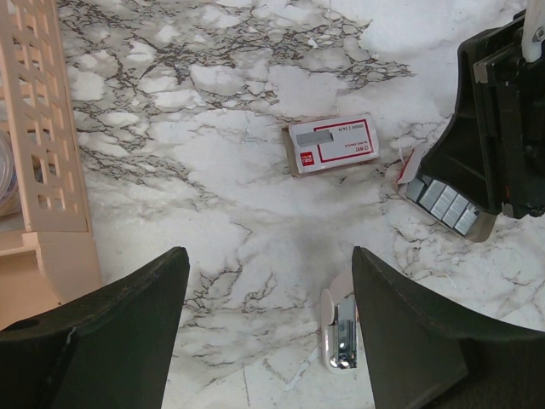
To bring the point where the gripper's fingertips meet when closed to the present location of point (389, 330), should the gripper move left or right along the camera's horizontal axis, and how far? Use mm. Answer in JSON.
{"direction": "right", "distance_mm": 32}

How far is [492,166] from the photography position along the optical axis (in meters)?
0.197

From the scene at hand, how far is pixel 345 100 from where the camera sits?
0.298m

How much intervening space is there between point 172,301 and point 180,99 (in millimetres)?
189

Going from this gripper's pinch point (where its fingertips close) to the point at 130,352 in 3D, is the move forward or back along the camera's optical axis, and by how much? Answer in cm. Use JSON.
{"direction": "back", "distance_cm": 5.7}

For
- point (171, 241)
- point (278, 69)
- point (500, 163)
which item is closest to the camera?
point (500, 163)

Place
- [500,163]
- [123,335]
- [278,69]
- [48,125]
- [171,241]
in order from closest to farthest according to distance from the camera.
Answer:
[123,335]
[500,163]
[48,125]
[171,241]
[278,69]

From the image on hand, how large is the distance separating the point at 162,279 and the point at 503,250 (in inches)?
12.27

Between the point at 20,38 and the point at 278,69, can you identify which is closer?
the point at 20,38

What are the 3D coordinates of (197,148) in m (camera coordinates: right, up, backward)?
(-0.055, 0.041, -0.274)

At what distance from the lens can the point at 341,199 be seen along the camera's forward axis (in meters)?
0.291

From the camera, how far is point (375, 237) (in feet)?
0.965

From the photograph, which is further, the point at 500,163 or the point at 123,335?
the point at 500,163

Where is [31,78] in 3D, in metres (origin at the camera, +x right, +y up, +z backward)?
(-0.128, 0.066, -0.199)

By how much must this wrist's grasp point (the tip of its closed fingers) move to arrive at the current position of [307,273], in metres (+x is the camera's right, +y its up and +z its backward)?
(0.029, -0.033, -0.133)

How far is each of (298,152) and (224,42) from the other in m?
0.103

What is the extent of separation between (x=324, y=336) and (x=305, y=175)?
123 mm

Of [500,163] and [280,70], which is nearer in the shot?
[500,163]

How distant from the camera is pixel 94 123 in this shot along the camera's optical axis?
0.263 m

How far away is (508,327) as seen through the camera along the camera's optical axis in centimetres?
7.0

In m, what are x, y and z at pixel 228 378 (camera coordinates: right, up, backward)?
(-0.032, -0.126, -0.266)

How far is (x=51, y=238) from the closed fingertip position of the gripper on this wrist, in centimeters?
11.3

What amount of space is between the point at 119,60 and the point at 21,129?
11.5 cm

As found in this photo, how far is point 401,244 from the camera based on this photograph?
0.298 metres

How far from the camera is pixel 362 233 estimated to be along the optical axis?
0.293 meters

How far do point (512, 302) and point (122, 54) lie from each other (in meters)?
0.376

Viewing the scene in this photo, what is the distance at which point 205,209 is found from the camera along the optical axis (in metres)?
0.272
